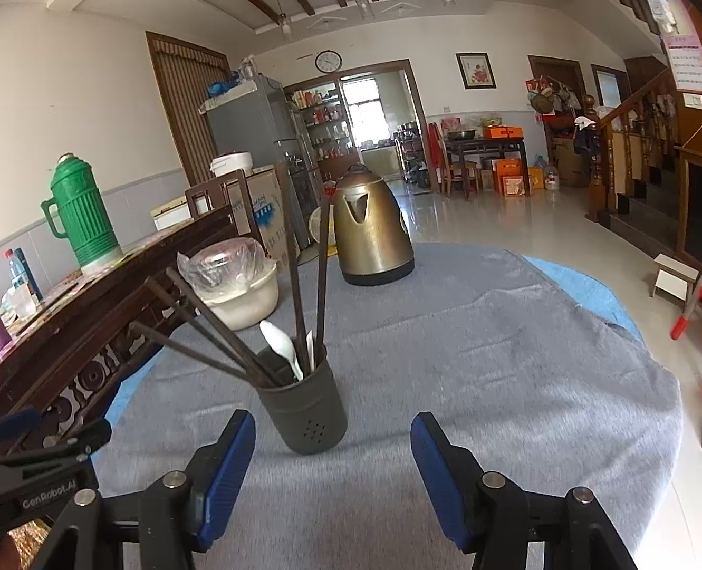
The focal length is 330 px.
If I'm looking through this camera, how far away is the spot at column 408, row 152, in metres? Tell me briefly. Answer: It's about 4.45 m away.
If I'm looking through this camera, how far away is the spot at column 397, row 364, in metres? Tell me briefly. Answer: It's about 0.41 m away.
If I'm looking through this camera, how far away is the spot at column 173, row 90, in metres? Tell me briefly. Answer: It's about 2.13 m away.
